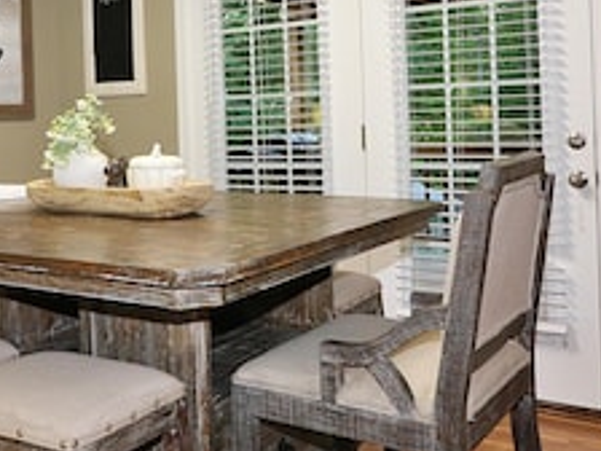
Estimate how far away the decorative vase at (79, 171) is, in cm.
226.4
